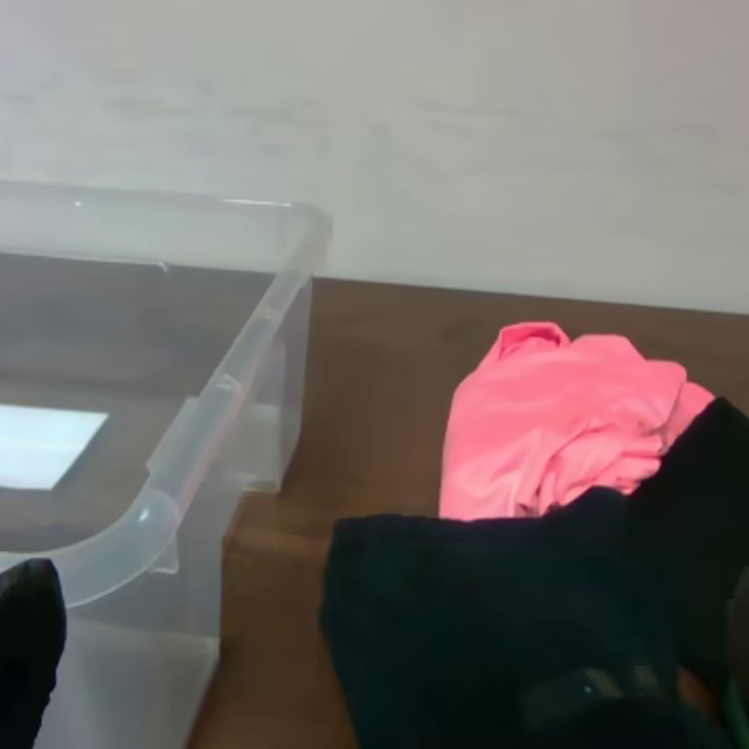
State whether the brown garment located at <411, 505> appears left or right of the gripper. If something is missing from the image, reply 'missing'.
missing
